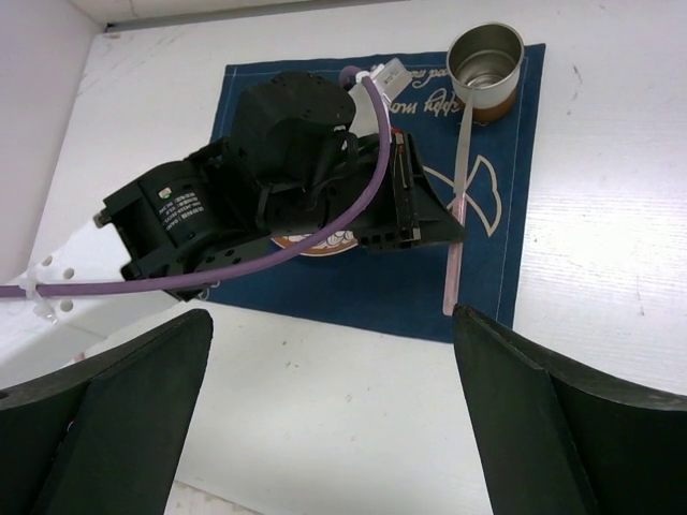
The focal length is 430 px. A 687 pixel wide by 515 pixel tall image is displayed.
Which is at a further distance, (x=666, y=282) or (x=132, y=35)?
(x=132, y=35)

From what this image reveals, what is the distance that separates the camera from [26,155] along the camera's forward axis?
0.733 metres

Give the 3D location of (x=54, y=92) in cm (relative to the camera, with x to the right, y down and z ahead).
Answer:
(-52.7, -30.4, 75.9)

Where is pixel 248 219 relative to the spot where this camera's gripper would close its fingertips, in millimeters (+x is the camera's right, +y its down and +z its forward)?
(-59, -46, 130)

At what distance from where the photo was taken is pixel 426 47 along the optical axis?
0.556 meters

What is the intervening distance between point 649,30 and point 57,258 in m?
0.613

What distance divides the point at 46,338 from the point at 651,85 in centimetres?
59.8

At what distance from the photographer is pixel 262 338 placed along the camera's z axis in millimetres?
555

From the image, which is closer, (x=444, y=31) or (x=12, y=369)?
(x=12, y=369)

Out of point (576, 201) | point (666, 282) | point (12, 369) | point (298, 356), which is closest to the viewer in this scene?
point (12, 369)

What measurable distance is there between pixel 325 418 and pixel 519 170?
36.8 cm

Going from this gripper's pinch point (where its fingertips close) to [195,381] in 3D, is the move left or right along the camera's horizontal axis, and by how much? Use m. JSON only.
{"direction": "left", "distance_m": 0.042}

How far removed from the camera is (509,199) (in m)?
0.480

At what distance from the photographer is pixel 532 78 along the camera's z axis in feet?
1.637

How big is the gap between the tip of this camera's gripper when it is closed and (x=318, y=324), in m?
0.388

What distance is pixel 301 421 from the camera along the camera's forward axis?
20.30 inches

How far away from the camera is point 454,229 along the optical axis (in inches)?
15.77

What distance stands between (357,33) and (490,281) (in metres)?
0.394

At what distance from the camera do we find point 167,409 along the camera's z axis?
0.112 m

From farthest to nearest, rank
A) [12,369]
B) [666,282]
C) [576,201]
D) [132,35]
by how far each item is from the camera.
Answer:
[132,35]
[576,201]
[666,282]
[12,369]

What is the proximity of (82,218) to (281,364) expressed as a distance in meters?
0.457

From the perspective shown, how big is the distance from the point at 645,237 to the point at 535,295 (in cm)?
12.3

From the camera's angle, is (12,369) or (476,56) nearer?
(12,369)

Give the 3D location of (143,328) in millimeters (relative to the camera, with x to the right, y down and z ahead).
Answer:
(-300, 101, 627)

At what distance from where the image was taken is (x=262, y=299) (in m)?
0.563

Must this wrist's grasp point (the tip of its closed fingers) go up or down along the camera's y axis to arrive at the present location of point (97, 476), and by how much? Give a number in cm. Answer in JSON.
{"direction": "down", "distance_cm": 2.3}

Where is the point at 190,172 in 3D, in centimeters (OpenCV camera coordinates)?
(-9.9, -5.7, 27.1)
